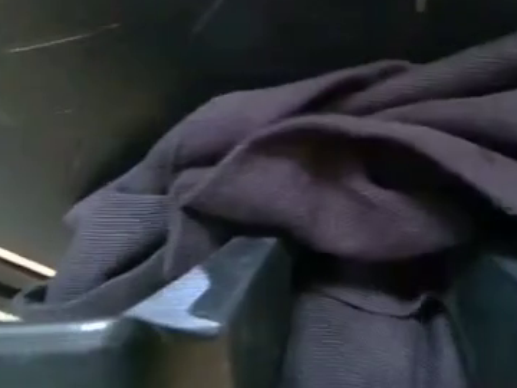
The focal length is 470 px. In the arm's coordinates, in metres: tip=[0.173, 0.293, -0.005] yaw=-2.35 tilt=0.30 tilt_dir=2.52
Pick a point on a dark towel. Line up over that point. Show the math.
Dark towel: pixel (504, 101)
Spot straight below the gripper: (370, 223)
Gap right in the image ≈ 0.019 m
Gap up in the image ≈ 0.039 m
Image right, in the arm's axes = (cos(yaw), sin(yaw)) = (cos(-2.35), sin(-2.35)) = (-0.703, -0.711)
Image up, in the arm's axes = (-sin(yaw), cos(yaw)) = (0.711, -0.703)
Move = gap right × image right + gap up × image up = 0.019 × (-0.703, -0.711) + 0.039 × (0.711, -0.703) = (0.014, -0.041) m
Target = tip + move = (0.173, 0.293) + (0.014, -0.041) = (0.187, 0.252) m
Length of the move = √(0.014² + (-0.041)²) = 0.043 m
Lined up already (within 0.02 m)? 0.043 ≥ 0.02, so no
